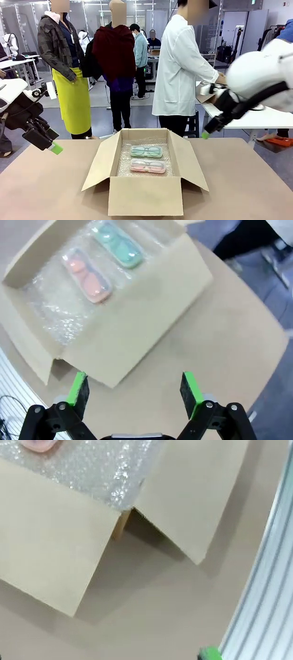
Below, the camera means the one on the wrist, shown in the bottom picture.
If you measured straight from the spot at (242, 442) to the spot at (22, 481) with a ruler, what would you get?
Answer: About 0.288 metres
If you measured straight from the spot at (171, 630) to the spot at (280, 500) with a ruler, what would you get?
Answer: About 0.385 metres
If you measured straight from the spot at (106, 522) to the spot at (258, 480) with a ruler, what would you get?
Answer: About 0.257 metres
Which is the more distant of the spot at (106, 522) and the spot at (171, 630)?
Answer: The spot at (171, 630)
Which object lies further away from the lens, the spot at (280, 500) or the spot at (258, 480)?
Answer: The spot at (280, 500)
is the spot at (168, 559) behind the spot at (22, 481) depth-wise
Answer yes or no.
Answer: Yes
the camera and the spot at (242, 442) more than 1 metre apart? Answer yes or no.
Answer: No
